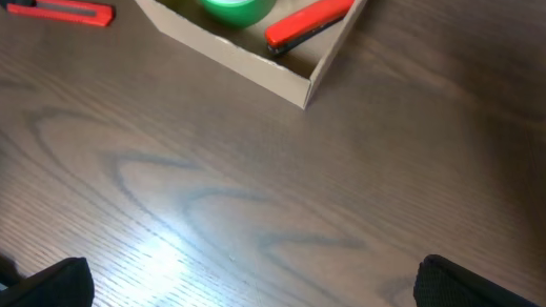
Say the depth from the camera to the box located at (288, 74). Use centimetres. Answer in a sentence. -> The z-distance from the camera to the box is 27.5cm.
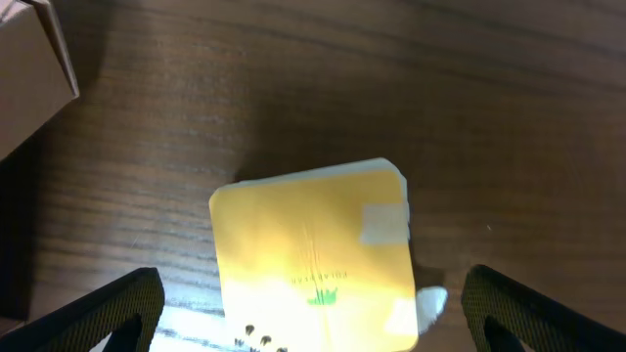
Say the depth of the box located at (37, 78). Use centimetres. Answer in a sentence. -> The z-distance from the camera to the box located at (37, 78) is 11.6cm.
